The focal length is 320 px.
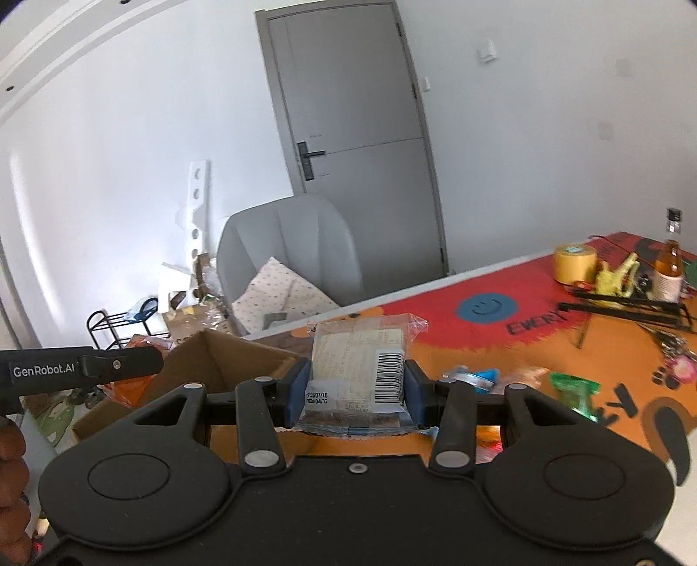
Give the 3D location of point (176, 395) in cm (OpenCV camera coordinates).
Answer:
(-5.2, 3.1, 7.9)

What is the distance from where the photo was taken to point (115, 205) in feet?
5.31

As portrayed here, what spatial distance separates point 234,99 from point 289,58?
0.41 metres

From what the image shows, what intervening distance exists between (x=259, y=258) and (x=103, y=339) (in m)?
1.82

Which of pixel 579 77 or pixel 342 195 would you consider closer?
pixel 579 77

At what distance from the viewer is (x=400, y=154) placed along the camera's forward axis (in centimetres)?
188.3

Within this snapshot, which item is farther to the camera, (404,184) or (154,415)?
(404,184)

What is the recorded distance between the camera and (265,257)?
1093 mm

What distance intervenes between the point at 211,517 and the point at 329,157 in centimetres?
195.8

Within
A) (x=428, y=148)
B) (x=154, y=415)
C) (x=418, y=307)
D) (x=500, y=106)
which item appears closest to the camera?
(x=154, y=415)

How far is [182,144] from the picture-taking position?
5.264ft

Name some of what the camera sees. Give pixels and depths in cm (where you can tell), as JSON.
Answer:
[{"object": "bench", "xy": [544, 348], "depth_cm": 34.9}, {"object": "clear barcoded snack pack", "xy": [361, 361]}]

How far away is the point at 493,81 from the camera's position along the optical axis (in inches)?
40.53

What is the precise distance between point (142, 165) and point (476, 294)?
201.9cm

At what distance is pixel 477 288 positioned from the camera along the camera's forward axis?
0.54 metres

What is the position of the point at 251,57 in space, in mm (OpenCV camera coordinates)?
(-639, -1368, 1505)

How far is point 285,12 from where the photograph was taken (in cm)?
142.0

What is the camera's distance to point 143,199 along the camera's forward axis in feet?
5.43
